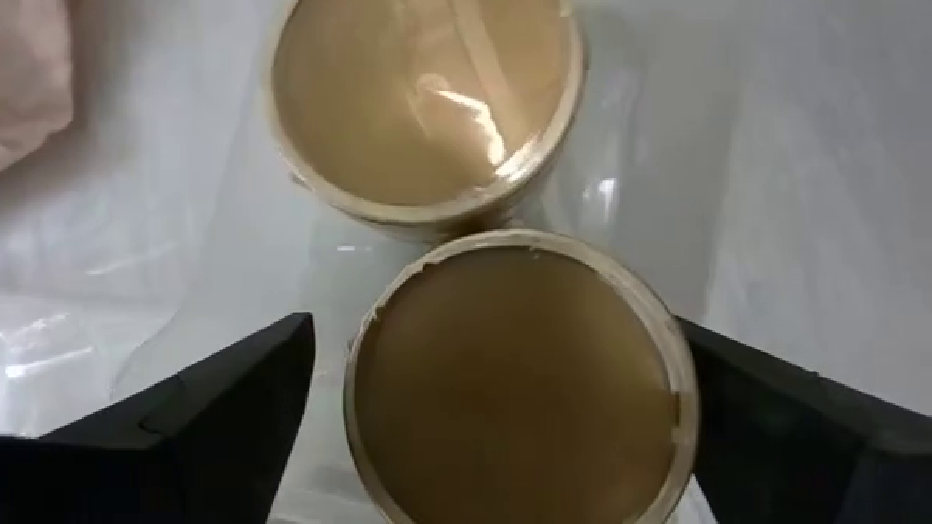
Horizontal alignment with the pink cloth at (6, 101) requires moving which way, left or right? I'm going with left.
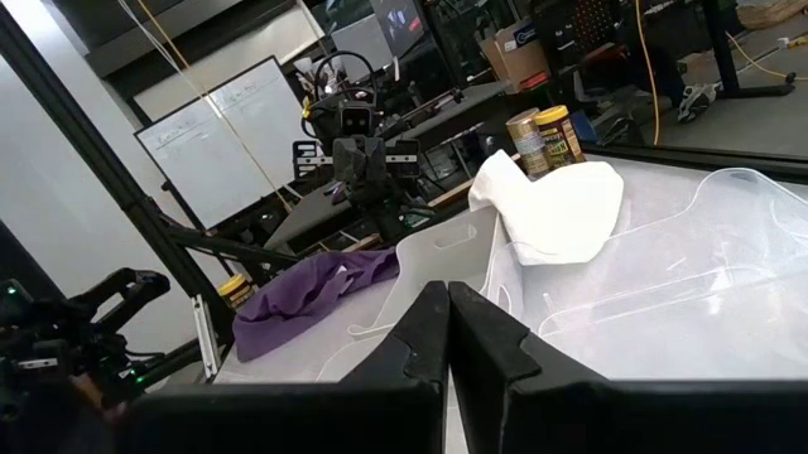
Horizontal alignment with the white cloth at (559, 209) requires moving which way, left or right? I'm going with right.
